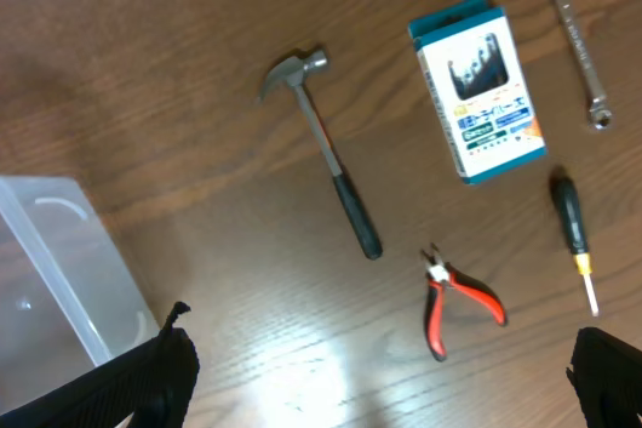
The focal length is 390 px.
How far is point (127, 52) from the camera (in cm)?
30.9
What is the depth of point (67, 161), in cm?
31.4
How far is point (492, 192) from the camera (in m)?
0.370
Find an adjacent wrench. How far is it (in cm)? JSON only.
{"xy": [600, 115], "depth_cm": 36.9}
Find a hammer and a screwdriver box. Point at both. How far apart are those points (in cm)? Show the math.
Hammer: at (293, 68), depth ~ 31.6 cm
Screwdriver box: at (463, 38), depth ~ 32.4 cm
Gap across the image ~ 14.1 cm
Depth gap = 32.4 - 31.6 = 0.8 cm
Total distance = sqrt(gap across the image**2 + depth gap**2) = sqrt(14.1**2 + 0.8**2) = 14.1 cm
